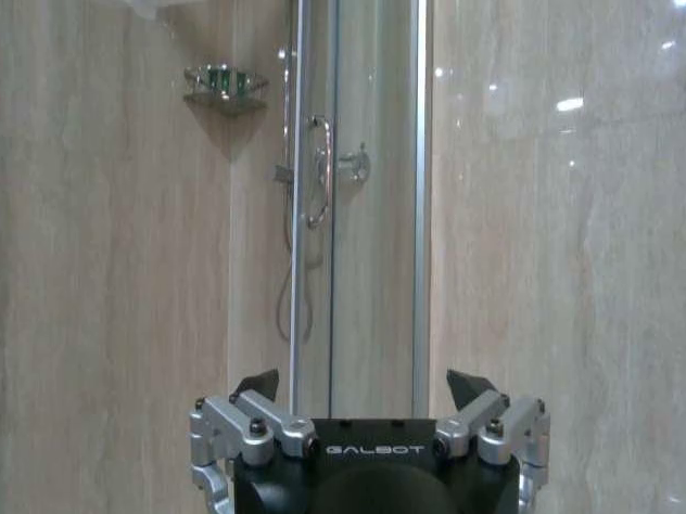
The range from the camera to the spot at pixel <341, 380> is 111.7 centimetres.
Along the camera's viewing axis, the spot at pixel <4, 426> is 92.2 centimetres out.
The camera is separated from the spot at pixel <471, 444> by 13.0 centimetres.
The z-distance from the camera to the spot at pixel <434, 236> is 94.4 centimetres.
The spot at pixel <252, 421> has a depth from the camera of 13.1 centimetres.
